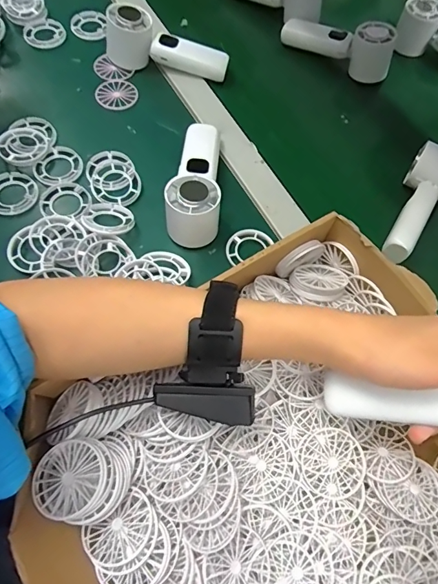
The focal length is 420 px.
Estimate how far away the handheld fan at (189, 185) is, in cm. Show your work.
Endpoints: (193, 123), (193, 248)
Real size ~ 13.3 cm
Apparent size = 248 - 123 = 125 px
Depth = focal length * real size / apparent size = 420 * 13.3 / 125 = 44.7 cm
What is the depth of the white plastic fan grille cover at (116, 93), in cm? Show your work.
Endpoints: (94, 95), (138, 95)
Real size ~ 5.6 cm
Apparent size = 138 - 94 = 44 px
Depth = focal length * real size / apparent size = 420 * 5.6 / 44 = 53.5 cm
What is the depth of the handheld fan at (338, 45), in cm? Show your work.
Endpoints: (280, 39), (395, 44)
Real size ~ 15.8 cm
Apparent size = sqrt((395 - 280)**2 + (44 - 39)**2) = 115 px
Depth = focal length * real size / apparent size = 420 * 15.8 / 115 = 57.7 cm
